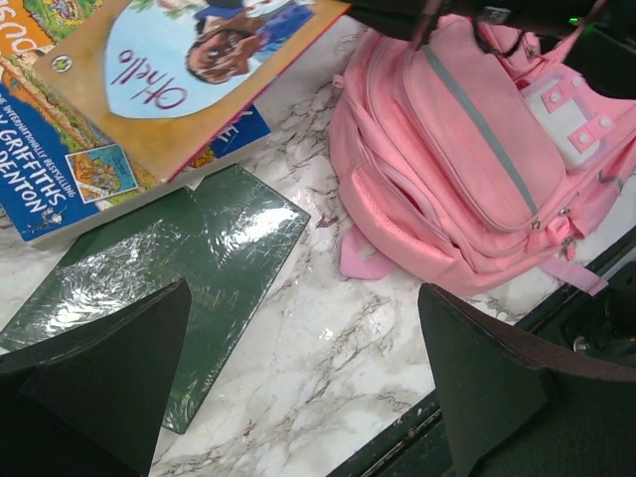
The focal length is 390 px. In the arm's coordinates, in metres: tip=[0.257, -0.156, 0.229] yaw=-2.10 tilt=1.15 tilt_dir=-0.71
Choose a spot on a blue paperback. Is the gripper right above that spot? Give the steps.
Blue paperback: at (90, 169)
Going straight down, the gripper lands at: (225, 318)
Gap right in the picture ≈ -0.109 m
Gap up in the picture ≈ 0.102 m
Picture right, in the arm's axes = (cos(yaw), sin(yaw)) = (cos(-2.10), sin(-2.10)) = (-0.505, -0.863)
Picture up, in the arm's axes = (-sin(yaw), cos(yaw)) = (0.863, -0.505)
Move = gap right × picture right + gap up × picture up = -0.109 × (-0.505, -0.863) + 0.102 × (0.863, -0.505) = (0.143, 0.043) m
Goal = tip + move = (0.257, -0.156) + (0.143, 0.043) = (0.400, -0.113) m
Distance to move = √(0.143² + 0.043²) = 0.149 m
Lined up (within 0.02 m)? 0.149 ≥ 0.02, so no
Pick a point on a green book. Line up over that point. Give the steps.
Green book: at (180, 253)
Going straight down, the gripper lands at: (225, 318)
Gap right in the picture ≈ -0.041 m
Gap up in the picture ≈ 0.051 m
Picture right, in the arm's axes = (cos(yaw), sin(yaw)) = (cos(-2.10), sin(-2.10)) = (-0.505, -0.863)
Picture up, in the arm's axes = (-sin(yaw), cos(yaw)) = (0.863, -0.505)
Move = gap right × picture right + gap up × picture up = -0.041 × (-0.505, -0.863) + 0.051 × (0.863, -0.505) = (0.065, 0.010) m
Goal = tip + move = (0.257, -0.156) + (0.065, 0.010) = (0.322, -0.146) m
Distance to move = √(0.065² + 0.010²) = 0.066 m
Lined up to begin with (within 0.02 m)? 0.066 ≥ 0.02, so no
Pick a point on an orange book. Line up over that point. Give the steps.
Orange book: at (190, 70)
Going straight down, the gripper lands at: (225, 318)
Gap right in the picture ≈ -0.049 m
Gap up in the picture ≈ 0.155 m
Picture right, in the arm's axes = (cos(yaw), sin(yaw)) = (cos(-2.10), sin(-2.10)) = (-0.505, -0.863)
Picture up, in the arm's axes = (-sin(yaw), cos(yaw)) = (0.863, -0.505)
Move = gap right × picture right + gap up × picture up = -0.049 × (-0.505, -0.863) + 0.155 × (0.863, -0.505) = (0.159, -0.036) m
Goal = tip + move = (0.257, -0.156) + (0.159, -0.036) = (0.416, -0.192) m
Distance to move = √(0.159² + (-0.036)²) = 0.163 m
Lined up to begin with (within 0.02 m)? 0.163 ≥ 0.02, so no
